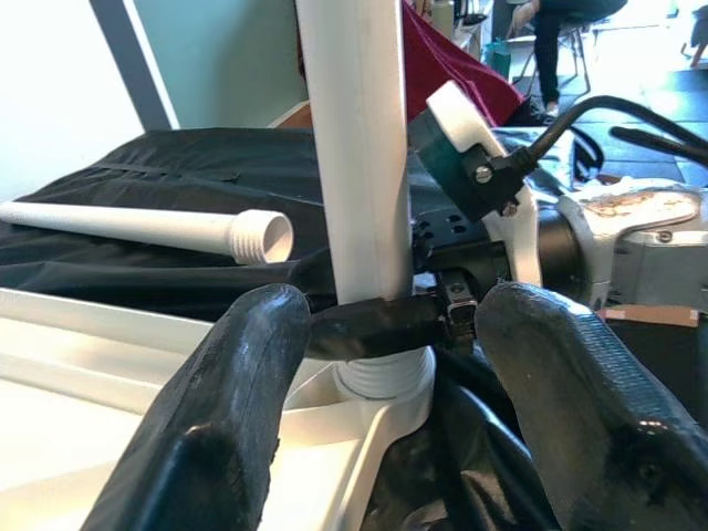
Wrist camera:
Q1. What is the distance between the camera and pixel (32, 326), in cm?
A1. The camera is 28.2 cm from pixel (32, 326).

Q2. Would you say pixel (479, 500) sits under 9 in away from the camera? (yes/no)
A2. yes

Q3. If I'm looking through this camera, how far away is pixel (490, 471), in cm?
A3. The camera is 18.7 cm from pixel (490, 471).

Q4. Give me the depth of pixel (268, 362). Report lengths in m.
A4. 0.075 m, roughly.

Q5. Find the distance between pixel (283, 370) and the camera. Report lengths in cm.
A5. That's 8.6 cm.

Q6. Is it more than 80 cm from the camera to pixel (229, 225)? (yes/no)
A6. no

